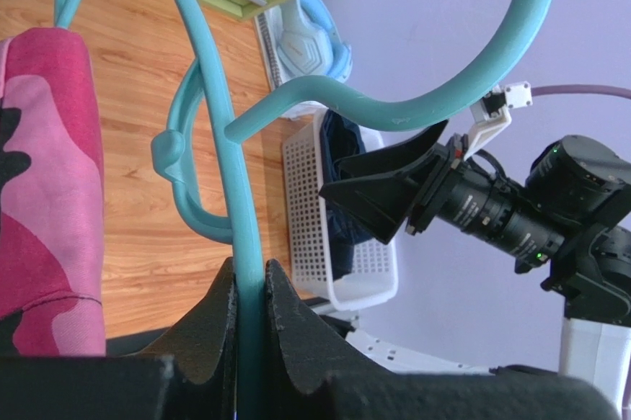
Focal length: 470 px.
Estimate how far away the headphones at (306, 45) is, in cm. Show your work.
True size ≈ 11.7 cm
Edge pixels: (282, 61), (336, 28)
Size in the image = √((336 − 282)² + (61 − 28)²) = 63 px
Depth = focal length × true size ÷ size in the image = 470 × 11.7 ÷ 63 = 87.3 cm
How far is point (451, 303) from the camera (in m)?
0.893
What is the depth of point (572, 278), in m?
0.394
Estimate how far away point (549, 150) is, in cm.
38.7
